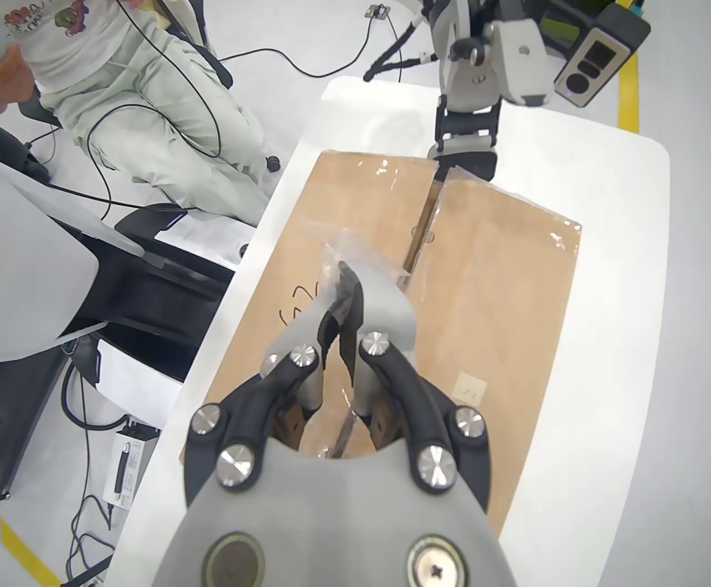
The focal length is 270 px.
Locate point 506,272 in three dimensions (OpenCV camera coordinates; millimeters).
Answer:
(125, -9, 197)

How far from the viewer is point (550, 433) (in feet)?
0.99

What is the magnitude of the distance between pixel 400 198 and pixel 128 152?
2.353 ft

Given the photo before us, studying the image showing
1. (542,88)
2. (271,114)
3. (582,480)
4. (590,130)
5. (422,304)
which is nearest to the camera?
(542,88)

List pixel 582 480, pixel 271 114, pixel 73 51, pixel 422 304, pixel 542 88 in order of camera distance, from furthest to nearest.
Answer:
pixel 271 114 > pixel 73 51 > pixel 582 480 > pixel 422 304 > pixel 542 88

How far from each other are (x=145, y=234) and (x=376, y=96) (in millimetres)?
709

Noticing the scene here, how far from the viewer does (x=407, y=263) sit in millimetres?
210

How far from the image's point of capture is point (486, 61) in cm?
13.5

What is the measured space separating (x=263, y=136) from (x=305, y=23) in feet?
4.08

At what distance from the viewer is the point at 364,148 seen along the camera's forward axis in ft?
1.48

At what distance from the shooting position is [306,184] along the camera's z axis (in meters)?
0.25

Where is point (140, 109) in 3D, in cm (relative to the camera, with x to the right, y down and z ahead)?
(-50.2, -43.3, 61.8)

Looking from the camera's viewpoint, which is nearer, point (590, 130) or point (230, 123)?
point (590, 130)

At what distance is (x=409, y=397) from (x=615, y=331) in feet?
1.39

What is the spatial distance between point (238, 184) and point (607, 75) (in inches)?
31.54

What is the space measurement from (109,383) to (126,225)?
448 mm

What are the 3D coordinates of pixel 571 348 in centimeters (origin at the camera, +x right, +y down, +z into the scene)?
(29.5, 8.2, 32.2)

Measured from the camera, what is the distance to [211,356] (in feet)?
1.33

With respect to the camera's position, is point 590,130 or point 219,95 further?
point 219,95

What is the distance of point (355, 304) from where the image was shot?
0.11m

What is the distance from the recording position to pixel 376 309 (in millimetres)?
100

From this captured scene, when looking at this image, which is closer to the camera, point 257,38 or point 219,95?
point 219,95

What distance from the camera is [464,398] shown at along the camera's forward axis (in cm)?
18.2
